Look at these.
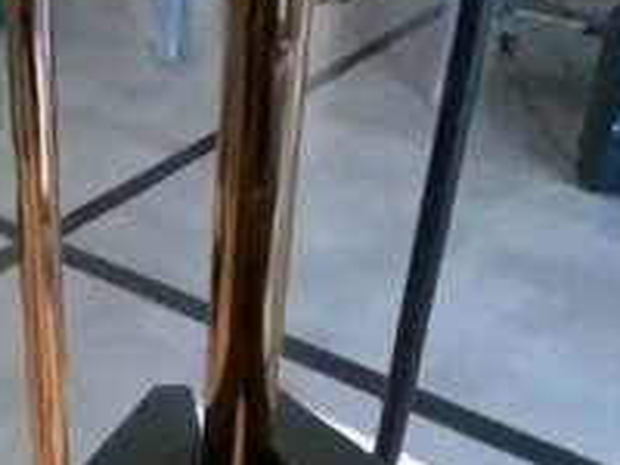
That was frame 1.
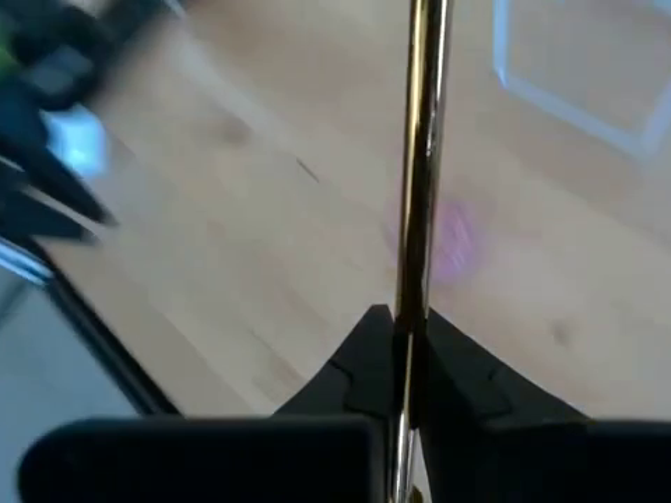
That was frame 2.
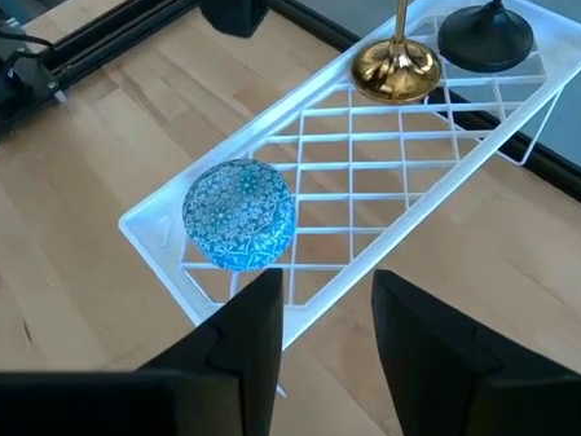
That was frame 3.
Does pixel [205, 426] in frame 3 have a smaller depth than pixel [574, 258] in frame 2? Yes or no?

Yes

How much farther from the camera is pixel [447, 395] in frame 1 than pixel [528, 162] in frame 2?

5.1 feet

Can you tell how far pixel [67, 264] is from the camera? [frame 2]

Approx. 1.6 feet

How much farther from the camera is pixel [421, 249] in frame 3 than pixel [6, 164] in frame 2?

0.6 feet

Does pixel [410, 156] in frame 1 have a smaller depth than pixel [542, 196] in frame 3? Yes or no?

No

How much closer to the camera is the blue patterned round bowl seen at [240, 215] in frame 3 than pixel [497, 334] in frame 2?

0.3 feet

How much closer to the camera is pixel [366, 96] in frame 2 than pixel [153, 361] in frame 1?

5.1 feet

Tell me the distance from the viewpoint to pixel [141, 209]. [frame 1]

Approx. 8.2 feet

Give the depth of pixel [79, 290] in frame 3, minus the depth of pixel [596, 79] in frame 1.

-7.2 feet

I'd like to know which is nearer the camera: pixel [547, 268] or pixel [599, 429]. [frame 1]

Pixel [599, 429]

